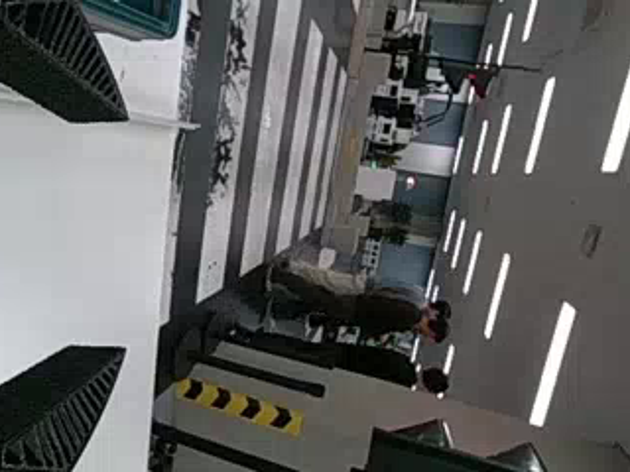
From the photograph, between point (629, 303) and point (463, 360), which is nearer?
point (629, 303)

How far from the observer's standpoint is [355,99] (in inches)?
269.83

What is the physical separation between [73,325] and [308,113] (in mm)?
4142

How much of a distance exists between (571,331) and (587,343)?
0.32 metres

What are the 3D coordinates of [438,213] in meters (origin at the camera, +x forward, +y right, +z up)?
(14.541, 4.041, 0.755)

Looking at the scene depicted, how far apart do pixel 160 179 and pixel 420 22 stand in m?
9.20

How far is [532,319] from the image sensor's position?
478.9 centimetres

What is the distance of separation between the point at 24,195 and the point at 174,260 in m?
1.93

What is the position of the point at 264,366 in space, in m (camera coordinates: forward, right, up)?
(3.229, -0.387, -0.997)

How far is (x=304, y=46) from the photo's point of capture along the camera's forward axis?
3822 millimetres

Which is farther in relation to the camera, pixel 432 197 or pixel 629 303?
pixel 432 197

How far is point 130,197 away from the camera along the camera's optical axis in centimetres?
56.4

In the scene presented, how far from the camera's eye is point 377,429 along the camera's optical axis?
170.9 cm

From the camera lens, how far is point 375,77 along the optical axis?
650.3 cm

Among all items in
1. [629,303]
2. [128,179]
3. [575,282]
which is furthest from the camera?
[575,282]

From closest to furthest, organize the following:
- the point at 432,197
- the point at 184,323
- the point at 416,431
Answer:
the point at 416,431, the point at 184,323, the point at 432,197

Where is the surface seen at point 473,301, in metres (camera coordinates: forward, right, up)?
(7.794, 2.780, -1.168)

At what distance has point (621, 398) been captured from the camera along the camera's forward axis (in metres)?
2.93

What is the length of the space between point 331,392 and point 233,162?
1.66 m

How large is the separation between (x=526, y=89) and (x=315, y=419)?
21.887 ft

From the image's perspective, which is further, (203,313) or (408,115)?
(408,115)

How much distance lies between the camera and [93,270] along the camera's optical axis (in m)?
0.52

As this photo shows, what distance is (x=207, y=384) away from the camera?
2.60m
